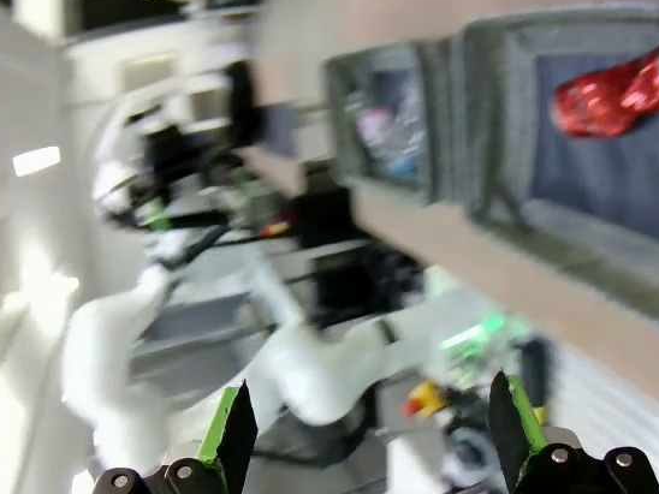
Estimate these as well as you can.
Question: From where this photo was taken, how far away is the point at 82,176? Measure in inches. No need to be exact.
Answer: Around 180 in.

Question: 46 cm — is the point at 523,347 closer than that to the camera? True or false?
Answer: False.

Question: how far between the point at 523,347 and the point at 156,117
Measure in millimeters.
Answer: Around 640 mm.

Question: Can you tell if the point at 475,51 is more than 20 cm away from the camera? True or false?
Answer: True.

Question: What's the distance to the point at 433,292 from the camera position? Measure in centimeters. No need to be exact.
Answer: Around 95 cm.

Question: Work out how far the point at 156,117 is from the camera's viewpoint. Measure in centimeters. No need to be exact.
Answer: Around 50 cm.

